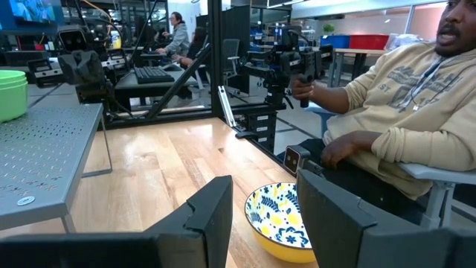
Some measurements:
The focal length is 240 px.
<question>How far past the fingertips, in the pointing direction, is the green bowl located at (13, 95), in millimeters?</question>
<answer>About 234 mm along the axis.</answer>
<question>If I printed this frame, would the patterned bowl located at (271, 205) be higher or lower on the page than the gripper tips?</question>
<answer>The patterned bowl located at (271, 205) is lower in the frame.</answer>
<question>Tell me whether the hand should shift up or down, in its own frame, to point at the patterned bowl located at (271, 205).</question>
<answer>It's down in the gripper's frame.</answer>
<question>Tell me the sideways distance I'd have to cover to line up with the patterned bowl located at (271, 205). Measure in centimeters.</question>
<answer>Best guess: 3.3 cm right.</answer>
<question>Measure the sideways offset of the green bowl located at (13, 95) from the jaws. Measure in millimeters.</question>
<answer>I'd say 327 mm left.</answer>
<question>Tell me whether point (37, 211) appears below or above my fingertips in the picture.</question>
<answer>In the picture, point (37, 211) is below the fingertips.</answer>
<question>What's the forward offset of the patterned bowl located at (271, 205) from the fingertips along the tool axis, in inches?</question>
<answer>I'd say 7.3 in.</answer>
